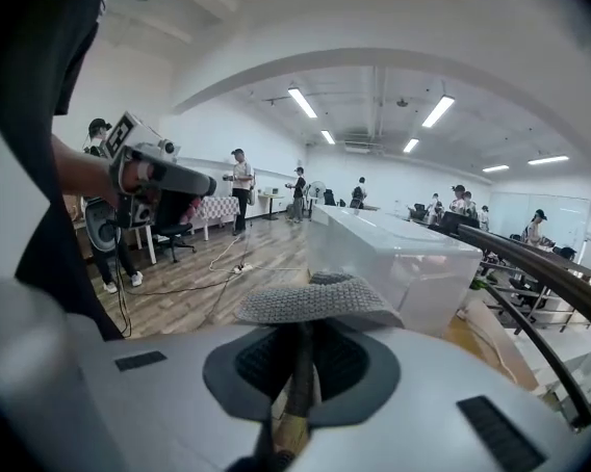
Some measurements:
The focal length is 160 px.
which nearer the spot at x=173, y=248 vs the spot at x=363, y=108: spot at x=173, y=248
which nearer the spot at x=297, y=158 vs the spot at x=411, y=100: spot at x=411, y=100
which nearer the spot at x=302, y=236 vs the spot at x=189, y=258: spot at x=189, y=258
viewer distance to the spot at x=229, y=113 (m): 2.69
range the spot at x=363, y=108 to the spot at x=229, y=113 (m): 3.28
